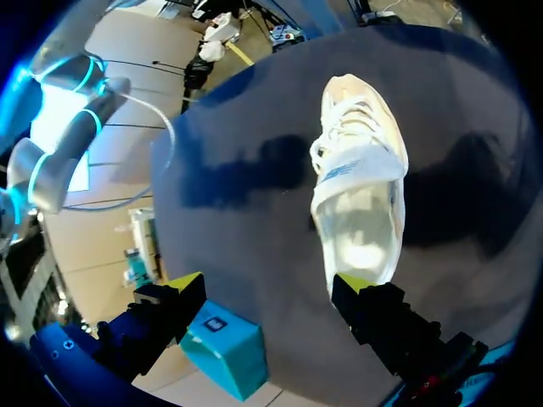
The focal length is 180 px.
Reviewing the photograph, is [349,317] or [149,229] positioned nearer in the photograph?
[349,317]

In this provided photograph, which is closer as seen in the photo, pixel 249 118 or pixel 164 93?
pixel 249 118

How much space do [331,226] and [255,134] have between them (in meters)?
0.241

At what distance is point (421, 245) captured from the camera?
181 mm

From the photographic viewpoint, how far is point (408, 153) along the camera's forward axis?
18.1cm

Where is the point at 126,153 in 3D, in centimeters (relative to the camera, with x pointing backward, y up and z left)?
(-140.9, 57.8, 153.3)

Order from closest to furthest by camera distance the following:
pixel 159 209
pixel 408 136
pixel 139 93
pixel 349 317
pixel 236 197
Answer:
pixel 349 317 < pixel 408 136 < pixel 236 197 < pixel 159 209 < pixel 139 93

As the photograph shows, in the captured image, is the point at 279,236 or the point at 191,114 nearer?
the point at 279,236

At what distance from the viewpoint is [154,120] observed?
156.1 centimetres

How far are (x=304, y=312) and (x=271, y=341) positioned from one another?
0.549 ft

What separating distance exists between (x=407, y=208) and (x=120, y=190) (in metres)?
2.218

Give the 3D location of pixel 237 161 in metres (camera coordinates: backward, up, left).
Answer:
(-0.367, 0.098, 0.067)

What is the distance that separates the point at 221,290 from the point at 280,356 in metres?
0.260

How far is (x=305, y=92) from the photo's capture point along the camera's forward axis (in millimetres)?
258

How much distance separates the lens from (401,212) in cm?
13.6

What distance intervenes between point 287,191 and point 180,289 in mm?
251

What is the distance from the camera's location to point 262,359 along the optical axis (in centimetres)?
39.2

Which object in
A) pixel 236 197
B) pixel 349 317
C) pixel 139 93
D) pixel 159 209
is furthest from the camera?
pixel 139 93

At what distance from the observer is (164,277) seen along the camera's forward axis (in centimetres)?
155.5

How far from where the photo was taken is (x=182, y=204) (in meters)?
0.541

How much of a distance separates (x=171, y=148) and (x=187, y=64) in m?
2.051

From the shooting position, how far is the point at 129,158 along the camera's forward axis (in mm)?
1447

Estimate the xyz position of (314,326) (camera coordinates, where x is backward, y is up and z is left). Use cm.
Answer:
(-29.8, -23.9, -9.0)
